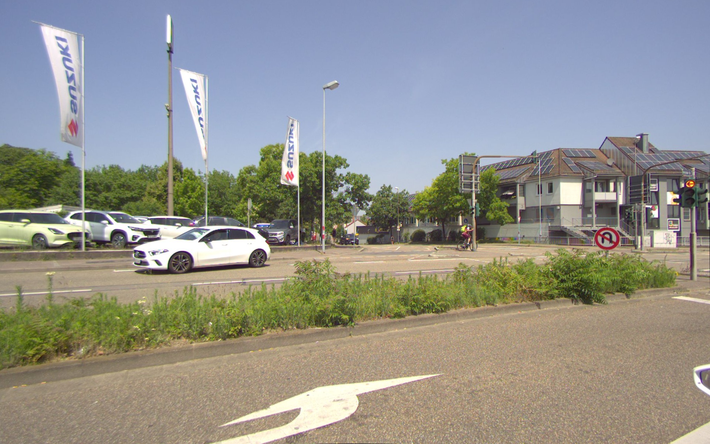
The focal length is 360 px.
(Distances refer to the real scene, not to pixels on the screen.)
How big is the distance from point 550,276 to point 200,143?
14587 millimetres

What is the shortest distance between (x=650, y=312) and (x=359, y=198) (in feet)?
84.8

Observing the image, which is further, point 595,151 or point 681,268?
point 595,151

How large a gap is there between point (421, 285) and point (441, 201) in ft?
160

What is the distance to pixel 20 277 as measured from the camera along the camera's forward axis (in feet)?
29.7

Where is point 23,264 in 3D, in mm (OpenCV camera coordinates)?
(-9958, 1139, 10858)

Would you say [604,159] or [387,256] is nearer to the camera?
[387,256]

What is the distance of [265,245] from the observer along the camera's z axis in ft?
43.4

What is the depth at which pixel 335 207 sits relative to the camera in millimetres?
29843

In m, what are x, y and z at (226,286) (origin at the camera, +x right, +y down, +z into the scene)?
(-3.03, 1.38, 8.41)

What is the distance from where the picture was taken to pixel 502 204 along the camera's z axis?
149 feet

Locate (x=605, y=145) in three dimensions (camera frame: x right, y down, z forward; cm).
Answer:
(3149, -967, 4635)

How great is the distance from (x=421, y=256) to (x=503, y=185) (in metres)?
37.4

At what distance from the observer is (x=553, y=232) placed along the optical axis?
42829 millimetres

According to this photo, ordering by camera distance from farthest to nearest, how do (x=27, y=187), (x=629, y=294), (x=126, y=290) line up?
(x=27, y=187) → (x=629, y=294) → (x=126, y=290)

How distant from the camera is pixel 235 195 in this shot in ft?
257

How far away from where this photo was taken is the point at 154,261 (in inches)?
435

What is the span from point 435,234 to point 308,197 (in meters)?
34.1

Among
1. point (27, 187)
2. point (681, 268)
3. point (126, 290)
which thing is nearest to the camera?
point (126, 290)

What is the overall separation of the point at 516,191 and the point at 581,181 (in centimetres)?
721

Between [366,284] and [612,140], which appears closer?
[366,284]

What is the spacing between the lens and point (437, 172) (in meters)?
50.5

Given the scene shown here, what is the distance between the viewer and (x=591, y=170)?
41643 mm
